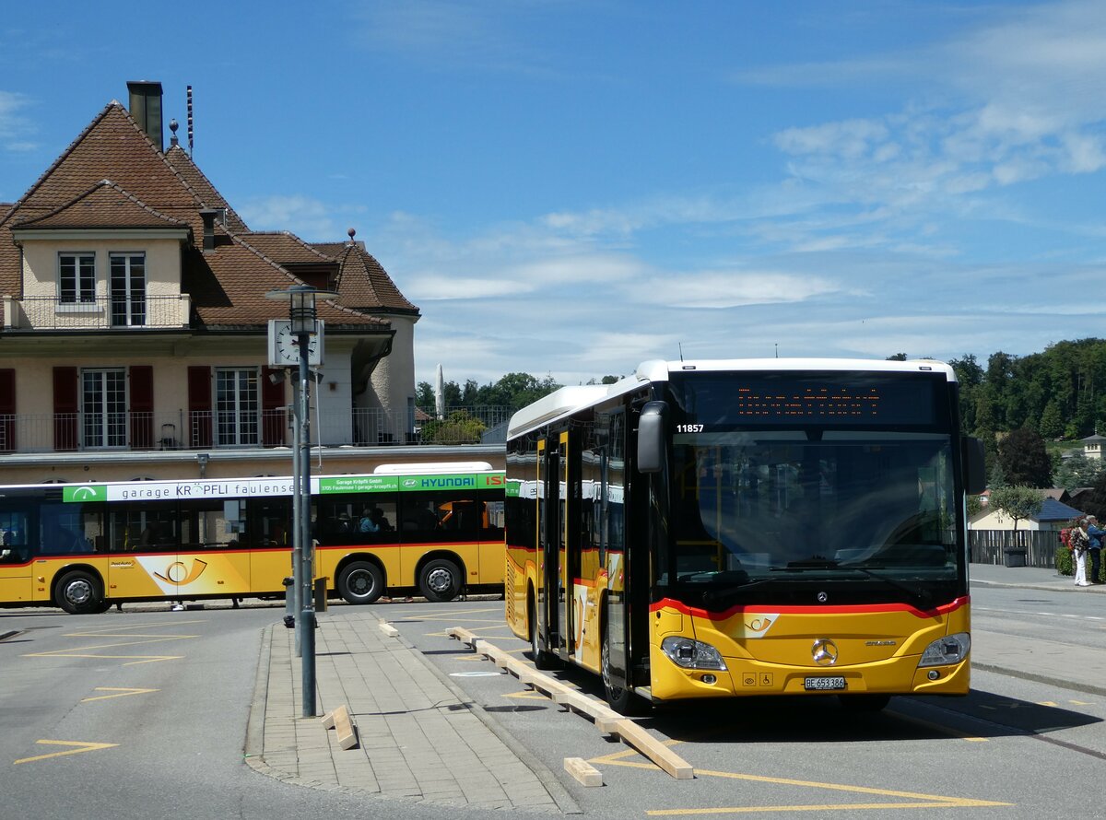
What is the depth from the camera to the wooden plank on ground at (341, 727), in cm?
1185.2
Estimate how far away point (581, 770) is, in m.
9.453
